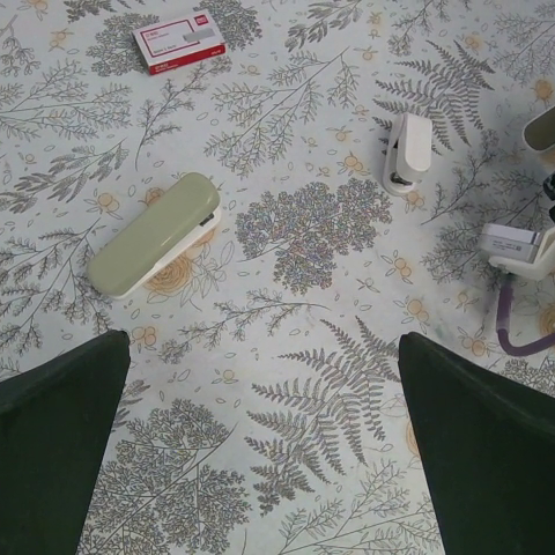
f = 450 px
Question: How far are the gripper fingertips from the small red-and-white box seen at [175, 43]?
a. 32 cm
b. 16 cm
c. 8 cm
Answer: a. 32 cm

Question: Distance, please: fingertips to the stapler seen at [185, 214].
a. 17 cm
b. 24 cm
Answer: a. 17 cm

